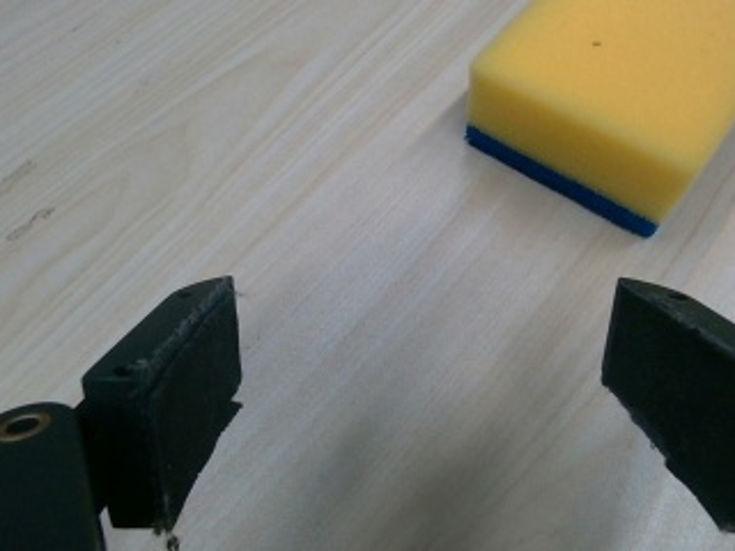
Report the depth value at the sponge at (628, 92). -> 13.5 cm
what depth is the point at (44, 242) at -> 18.3 cm
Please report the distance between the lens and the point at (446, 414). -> 13.8 cm
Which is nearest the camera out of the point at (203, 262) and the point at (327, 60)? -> the point at (203, 262)
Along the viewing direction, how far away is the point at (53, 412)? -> 6.5 cm
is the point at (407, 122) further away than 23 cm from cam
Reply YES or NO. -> NO
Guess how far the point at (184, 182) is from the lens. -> 18.6 cm
